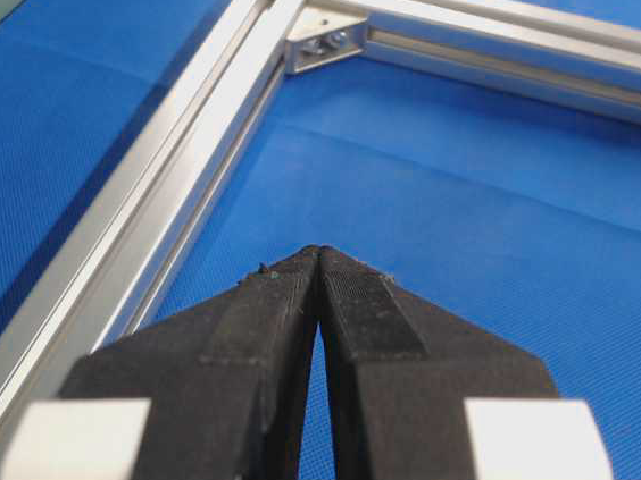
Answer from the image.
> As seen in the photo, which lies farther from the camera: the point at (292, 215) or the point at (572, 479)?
The point at (292, 215).
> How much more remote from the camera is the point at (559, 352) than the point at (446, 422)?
7in.
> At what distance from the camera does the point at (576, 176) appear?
12in.
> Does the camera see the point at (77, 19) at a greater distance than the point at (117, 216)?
Yes.
